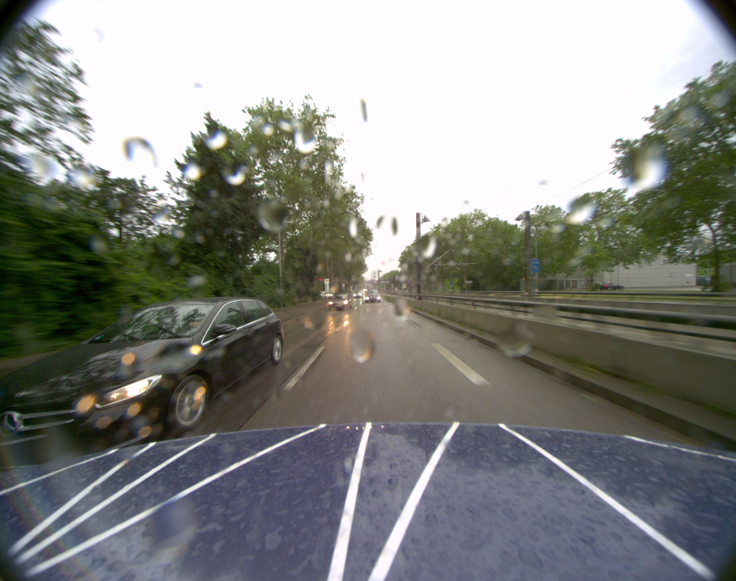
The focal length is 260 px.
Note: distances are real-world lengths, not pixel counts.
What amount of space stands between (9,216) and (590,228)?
5834 cm

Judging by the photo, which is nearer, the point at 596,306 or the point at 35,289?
the point at 35,289

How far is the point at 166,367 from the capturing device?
2819mm

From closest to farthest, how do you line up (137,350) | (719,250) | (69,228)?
1. (137,350)
2. (69,228)
3. (719,250)

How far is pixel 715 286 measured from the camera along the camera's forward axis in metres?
29.3

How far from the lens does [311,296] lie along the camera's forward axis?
1459 inches

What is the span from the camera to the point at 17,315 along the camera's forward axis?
21.0 feet

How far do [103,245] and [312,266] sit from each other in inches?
1048

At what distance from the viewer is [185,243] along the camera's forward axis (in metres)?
13.6

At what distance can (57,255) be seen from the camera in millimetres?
7092

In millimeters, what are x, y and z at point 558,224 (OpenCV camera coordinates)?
(35219, -12053, 47775)

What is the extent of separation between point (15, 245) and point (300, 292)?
27.5 meters

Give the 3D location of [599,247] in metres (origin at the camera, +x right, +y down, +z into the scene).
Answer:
(32.54, -6.09, 36.35)

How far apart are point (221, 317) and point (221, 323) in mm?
94

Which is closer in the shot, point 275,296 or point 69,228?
point 69,228

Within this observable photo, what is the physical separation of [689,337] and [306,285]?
34383 mm

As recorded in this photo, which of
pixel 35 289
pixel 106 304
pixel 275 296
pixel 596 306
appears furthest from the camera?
pixel 275 296

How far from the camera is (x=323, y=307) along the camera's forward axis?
24.8 m

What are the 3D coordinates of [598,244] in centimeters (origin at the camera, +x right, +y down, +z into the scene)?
(3272, -644, 3662)

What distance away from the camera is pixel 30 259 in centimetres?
682

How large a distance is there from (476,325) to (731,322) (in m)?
7.83

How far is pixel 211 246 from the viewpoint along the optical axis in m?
14.7

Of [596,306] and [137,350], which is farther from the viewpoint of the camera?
[596,306]
